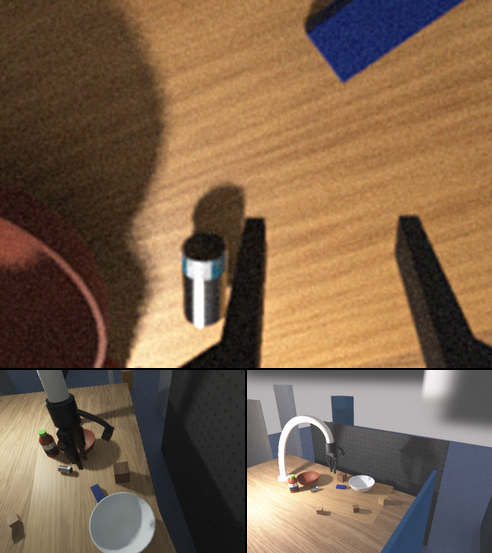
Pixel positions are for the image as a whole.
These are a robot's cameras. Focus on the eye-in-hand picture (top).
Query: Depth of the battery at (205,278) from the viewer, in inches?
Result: The battery at (205,278) has a depth from the camera of 10.8 inches.
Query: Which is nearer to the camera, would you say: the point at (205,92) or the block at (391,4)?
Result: Between the point at (205,92) and the block at (391,4), the one closer to the camera is the block at (391,4).
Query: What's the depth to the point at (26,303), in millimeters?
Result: The depth of the point at (26,303) is 318 millimeters.
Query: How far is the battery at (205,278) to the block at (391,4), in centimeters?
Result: Going straight from the battery at (205,278) to the block at (391,4) covers 17.1 centimeters.
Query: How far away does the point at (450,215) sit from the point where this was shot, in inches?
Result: From the lens, the point at (450,215) is about 10.8 inches away.
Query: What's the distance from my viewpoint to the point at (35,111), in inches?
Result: The camera is separated from the point at (35,111) by 9.9 inches.
